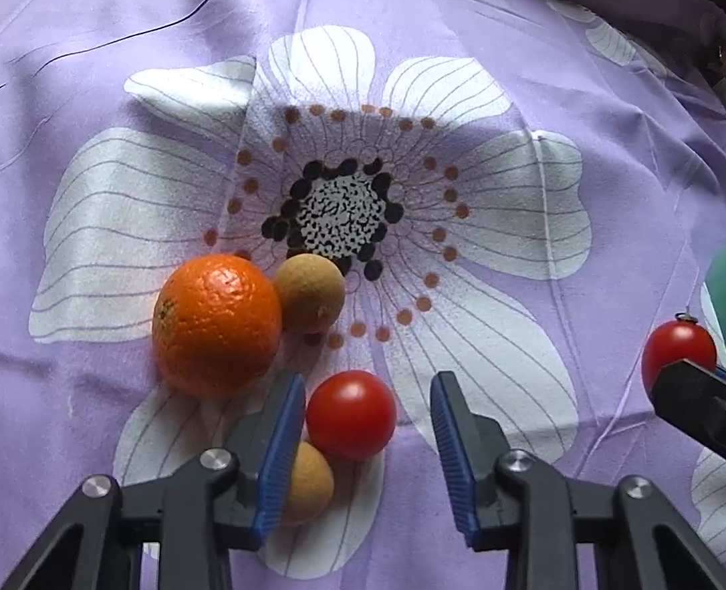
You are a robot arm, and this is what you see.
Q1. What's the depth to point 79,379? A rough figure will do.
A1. 9 cm

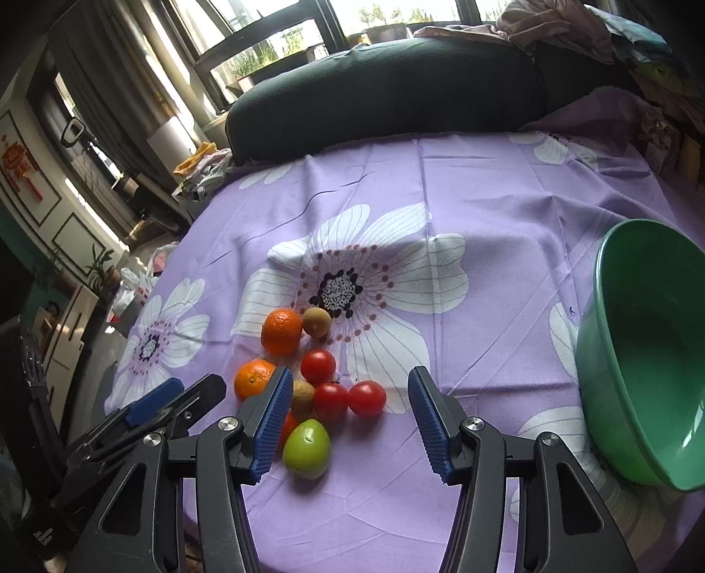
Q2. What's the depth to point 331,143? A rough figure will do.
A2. 52 cm

